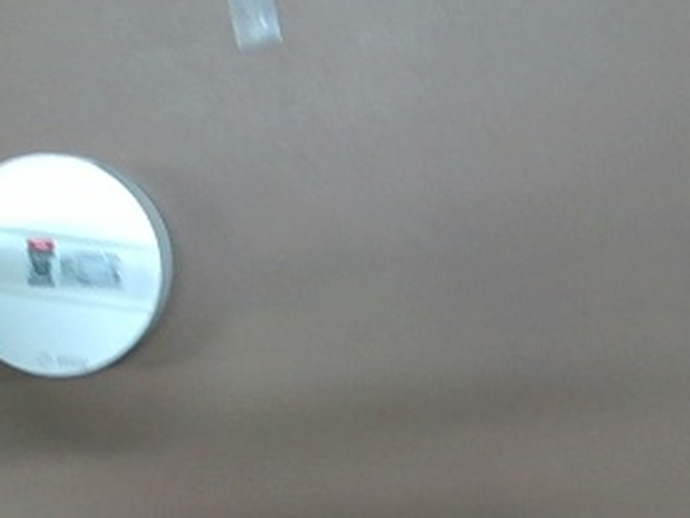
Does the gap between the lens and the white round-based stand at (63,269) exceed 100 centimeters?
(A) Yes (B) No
(B) No
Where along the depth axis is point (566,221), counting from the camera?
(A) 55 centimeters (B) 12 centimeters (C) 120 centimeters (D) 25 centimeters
(A) 55 centimeters
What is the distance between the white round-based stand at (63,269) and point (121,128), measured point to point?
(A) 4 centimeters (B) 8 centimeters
(B) 8 centimeters
